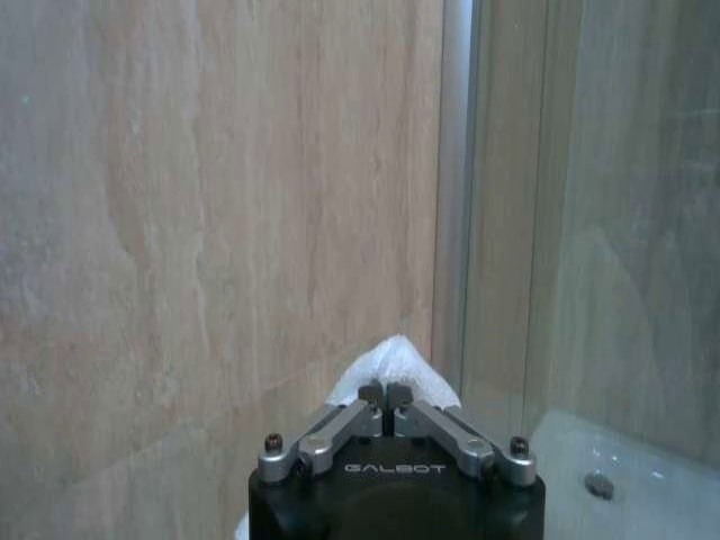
what depth is the point at x=290, y=88 at
a) 0.319 metres b) 0.179 metres
Answer: a
Which is closer: the point at x=702, y=223, the point at x=37, y=516?
a) the point at x=702, y=223 b) the point at x=37, y=516
Answer: b
depth from camera for the point at x=444, y=191
a) 0.141 metres b) 0.270 metres c) 0.985 metres d) 0.515 metres
Answer: d
What's the camera depth reading for the point at x=61, y=314?
a) 0.218 metres b) 0.128 metres
Answer: a
So how far away from us is the point at x=45, y=156 in this picture?
a) 0.205 metres b) 0.138 metres c) 0.062 metres d) 0.093 metres
Answer: a
What's the distance from my viewpoint to the point at x=242, y=368?
a) 0.316 metres b) 0.624 metres
Answer: a
Estimate the real-world distance between the point at x=61, y=314 and the point at x=290, y=88.
a) 0.098 metres b) 0.209 metres
Answer: b
